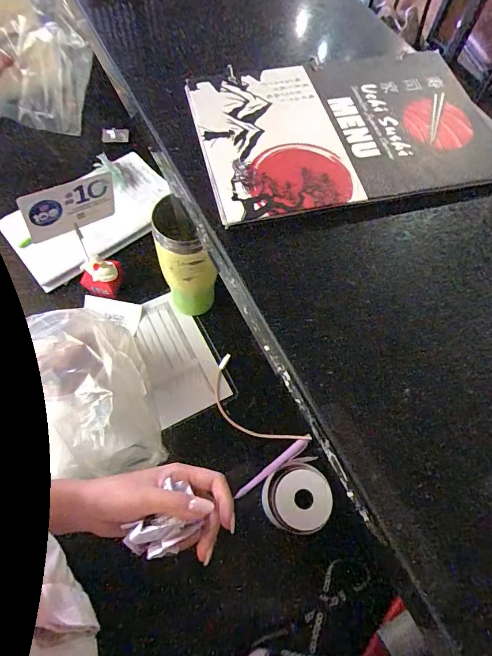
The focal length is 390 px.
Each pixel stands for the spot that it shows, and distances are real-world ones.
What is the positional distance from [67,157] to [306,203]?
701 mm

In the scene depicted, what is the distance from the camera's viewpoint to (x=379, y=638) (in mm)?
439

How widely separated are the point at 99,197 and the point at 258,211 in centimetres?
27.7

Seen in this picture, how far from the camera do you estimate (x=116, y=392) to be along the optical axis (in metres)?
0.451

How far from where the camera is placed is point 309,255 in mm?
361

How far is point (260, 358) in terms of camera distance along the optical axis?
601 mm

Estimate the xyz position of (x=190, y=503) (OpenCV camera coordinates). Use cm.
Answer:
(-4.4, 14.0, 30.9)

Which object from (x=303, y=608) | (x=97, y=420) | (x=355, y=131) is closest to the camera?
(x=355, y=131)

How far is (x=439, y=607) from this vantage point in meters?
0.440

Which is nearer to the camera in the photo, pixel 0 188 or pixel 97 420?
pixel 97 420

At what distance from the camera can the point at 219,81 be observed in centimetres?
39.9

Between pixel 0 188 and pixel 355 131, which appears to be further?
pixel 0 188

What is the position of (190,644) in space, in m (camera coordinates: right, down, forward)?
(-0.067, 0.388, 0.473)

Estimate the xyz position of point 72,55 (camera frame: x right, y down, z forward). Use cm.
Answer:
(-33.2, -52.2, 73.8)

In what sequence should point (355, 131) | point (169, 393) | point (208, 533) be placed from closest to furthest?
point (208, 533) < point (355, 131) < point (169, 393)

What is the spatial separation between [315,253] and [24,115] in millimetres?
727

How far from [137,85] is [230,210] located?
522mm

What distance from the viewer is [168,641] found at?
18.72 inches

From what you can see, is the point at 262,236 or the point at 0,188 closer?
the point at 262,236

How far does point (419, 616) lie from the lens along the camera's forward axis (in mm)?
439

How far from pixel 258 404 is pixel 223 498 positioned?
24.7 centimetres

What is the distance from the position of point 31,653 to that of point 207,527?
5.43 inches

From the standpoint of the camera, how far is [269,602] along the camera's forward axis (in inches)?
19.33
